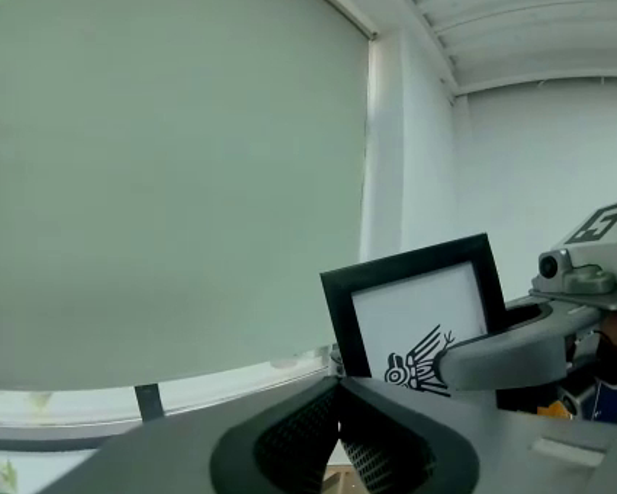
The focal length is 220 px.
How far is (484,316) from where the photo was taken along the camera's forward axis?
0.11 meters

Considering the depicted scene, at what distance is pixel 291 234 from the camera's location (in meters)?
0.89

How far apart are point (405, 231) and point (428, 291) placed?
3.307 feet

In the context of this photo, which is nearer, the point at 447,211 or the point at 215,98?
the point at 215,98

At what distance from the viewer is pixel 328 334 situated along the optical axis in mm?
997

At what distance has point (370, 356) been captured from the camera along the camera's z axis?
116 mm

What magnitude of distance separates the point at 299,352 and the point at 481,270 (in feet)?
2.98

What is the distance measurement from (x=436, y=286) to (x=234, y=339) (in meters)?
0.76

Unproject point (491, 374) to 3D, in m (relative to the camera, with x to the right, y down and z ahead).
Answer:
(0.093, 0.064, 0.077)

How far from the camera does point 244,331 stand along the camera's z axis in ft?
2.44

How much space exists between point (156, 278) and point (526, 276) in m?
2.31

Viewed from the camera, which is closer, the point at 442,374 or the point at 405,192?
the point at 442,374

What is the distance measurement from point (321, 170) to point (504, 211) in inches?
65.67

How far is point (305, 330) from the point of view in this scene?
36.01 inches

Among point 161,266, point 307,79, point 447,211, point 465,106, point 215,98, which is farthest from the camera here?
point 465,106

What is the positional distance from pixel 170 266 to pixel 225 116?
531mm

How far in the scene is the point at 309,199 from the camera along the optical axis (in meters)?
0.94

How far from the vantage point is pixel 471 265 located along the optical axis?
0.12 metres

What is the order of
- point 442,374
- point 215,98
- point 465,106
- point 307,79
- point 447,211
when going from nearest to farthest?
point 442,374
point 215,98
point 307,79
point 447,211
point 465,106

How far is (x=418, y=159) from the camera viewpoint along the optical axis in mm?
1146

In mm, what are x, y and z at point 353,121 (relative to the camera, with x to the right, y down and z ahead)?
(233, -706, 1133)

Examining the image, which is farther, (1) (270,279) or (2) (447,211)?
(2) (447,211)

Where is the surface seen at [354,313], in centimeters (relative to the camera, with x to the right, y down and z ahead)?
(2.6, 3.8, 12.0)
